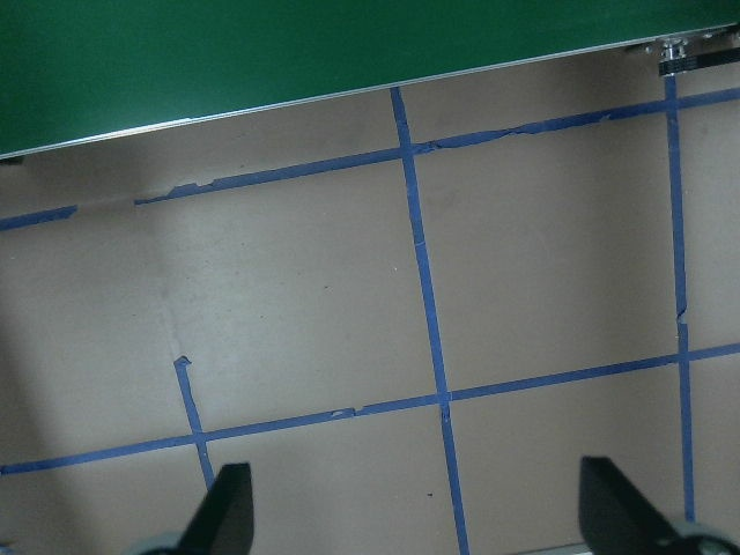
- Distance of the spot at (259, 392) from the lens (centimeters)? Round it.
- 53 cm.
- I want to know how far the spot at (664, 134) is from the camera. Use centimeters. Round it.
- 49 cm.
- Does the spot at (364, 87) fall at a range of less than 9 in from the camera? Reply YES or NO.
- NO.
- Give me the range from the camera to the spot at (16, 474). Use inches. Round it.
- 22 in.
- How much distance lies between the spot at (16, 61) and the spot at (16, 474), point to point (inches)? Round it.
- 16 in.
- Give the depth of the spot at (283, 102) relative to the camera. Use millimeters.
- 399 mm.
